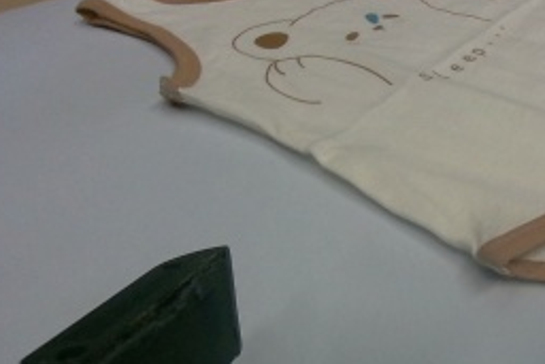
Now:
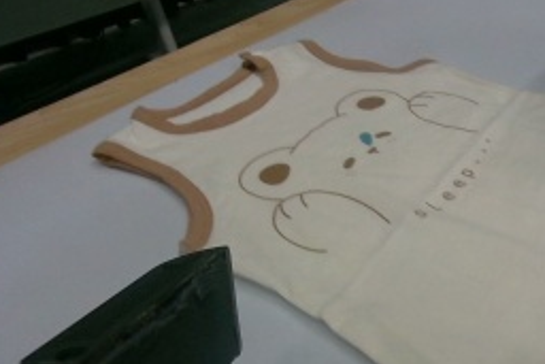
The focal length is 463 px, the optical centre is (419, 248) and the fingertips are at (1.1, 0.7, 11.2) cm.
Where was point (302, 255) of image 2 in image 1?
[294, 104]
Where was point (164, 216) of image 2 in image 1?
[149, 66]
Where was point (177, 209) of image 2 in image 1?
[163, 61]
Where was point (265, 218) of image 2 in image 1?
[257, 73]
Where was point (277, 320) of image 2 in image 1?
[263, 155]
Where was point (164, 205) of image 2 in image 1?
[150, 57]
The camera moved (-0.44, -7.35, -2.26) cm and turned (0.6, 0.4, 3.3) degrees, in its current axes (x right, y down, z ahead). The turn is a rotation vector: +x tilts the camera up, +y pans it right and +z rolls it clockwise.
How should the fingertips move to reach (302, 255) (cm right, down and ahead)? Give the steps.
Match in image 1: (294, 104)
Lens distortion: small
Without the rotation = (294, 104) rotated by (-0.6, -0.4, -3.3) degrees = (283, 117)
Parallax in y = 117 - 255 = -138 px
Pixels from centre = 117 - 248 = -131 px
Depth = (focal length * move down - pixels from centre * move ahead) / parallax = (463 * (-7.35) - (-131) * (-2.26)) / (-138) = (-3403.05 - 296.06) / (-138) = -3699.11 / (-138) = 26.8 cm
Right of the camera = (x - centre x) * depth / focal length = (302 - 419) * 26.8 / 463 = -6.8 cm
Down from the camera = (y - centre y) * depth / focal length = (255 - 248) * 26.8 / 463 = 0.4 cm
From the fingertips = (right, down, depth) - fingertips = (-6.8, 0.4, 26.8) - (1.1, 0.7, 11.2) = (-7.9, -0.3, 15.6) cm
Between the fingers? no
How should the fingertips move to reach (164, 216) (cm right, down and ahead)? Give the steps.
Match in image 1: (149, 66)
Lens distortion: small
Without the rotation = (149, 66) rotated by (-0.6, -0.4, -3.3) degrees = (136, 87)
Parallax in y = 87 - 216 = -129 px
Pixels from centre = 87 - 248 = -161 px
Depth = (focal length * move down - pixels from centre * move ahead) / parallax = (463 * (-7.35) - (-161) * (-2.26)) / (-129) = (-3403.05 - 363.86) / (-129) = -3766.91 / (-129) = 29.2 cm
Right of the camera = (x - centre x) * depth / focal length = (164 - 419) * 29.2 / 463 = -16.1 cm
Down from the camera = (y - centre y) * depth / focal length = (216 - 248) * 29.2 / 463 = -2.0 cm
From the fingertips = (right, down, depth) - fingertips = (-16.1, -2.0, 29.2) - (1.1, 0.7, 11.2) = (-17.2, -2.7, 18.0) cm
Between the fingers? no
